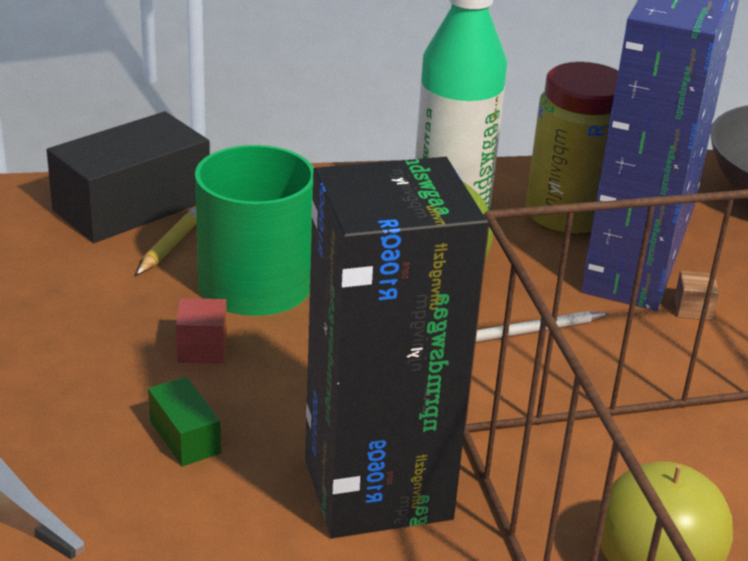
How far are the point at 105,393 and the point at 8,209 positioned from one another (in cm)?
23.6

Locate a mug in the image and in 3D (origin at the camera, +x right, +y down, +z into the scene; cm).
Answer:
(254, 235), at (-7.7, -2.9, 84.9)

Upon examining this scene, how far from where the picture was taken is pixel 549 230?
0.991 metres

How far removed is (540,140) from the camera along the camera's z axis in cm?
96.2

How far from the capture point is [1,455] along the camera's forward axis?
75.8cm

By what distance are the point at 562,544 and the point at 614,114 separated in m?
0.285

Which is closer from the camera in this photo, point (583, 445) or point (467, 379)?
point (467, 379)

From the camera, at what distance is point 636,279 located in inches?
29.87

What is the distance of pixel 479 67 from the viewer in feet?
2.982

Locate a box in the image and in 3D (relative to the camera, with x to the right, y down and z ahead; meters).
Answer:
[657, 141], at (0.181, -0.089, 0.847)

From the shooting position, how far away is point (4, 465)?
1.888 feet

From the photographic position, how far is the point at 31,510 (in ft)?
1.820

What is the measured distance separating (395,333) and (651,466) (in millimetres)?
157

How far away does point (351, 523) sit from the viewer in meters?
0.713

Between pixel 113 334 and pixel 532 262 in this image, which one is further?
pixel 532 262

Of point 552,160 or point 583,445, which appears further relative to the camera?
point 552,160

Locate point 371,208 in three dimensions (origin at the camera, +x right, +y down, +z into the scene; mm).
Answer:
(-1, -34, 629)

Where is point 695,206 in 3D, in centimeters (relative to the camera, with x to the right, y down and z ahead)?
(25.1, -5.8, 103.5)

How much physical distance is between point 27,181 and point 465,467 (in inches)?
17.41
